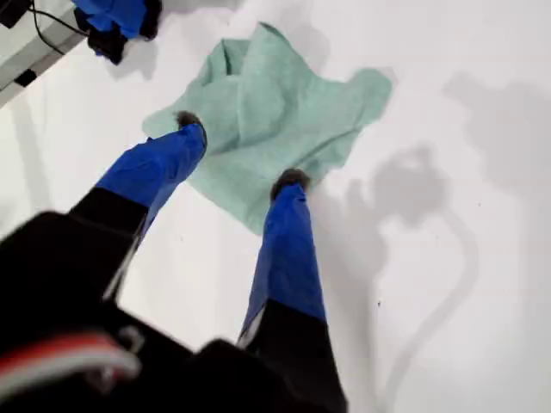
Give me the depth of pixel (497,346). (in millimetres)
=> 303
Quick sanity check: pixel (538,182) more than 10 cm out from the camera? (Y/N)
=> Y
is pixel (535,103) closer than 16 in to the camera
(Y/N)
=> Y
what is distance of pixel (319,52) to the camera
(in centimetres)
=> 38.8
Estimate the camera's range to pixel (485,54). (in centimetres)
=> 33.9
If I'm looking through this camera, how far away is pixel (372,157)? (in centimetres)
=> 35.7
